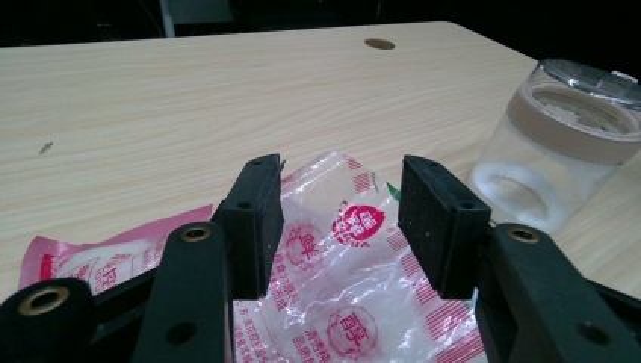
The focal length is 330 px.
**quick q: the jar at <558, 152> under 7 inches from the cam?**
No.

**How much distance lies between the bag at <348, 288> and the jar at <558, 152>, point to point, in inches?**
They're about 6.7 inches apart.

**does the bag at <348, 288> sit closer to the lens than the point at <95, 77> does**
Yes.

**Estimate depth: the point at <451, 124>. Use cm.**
The depth is 36.6 centimetres.

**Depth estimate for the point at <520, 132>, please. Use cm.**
I'd say 22.5 centimetres.

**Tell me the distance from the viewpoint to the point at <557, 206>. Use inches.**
Looks like 9.3 inches.

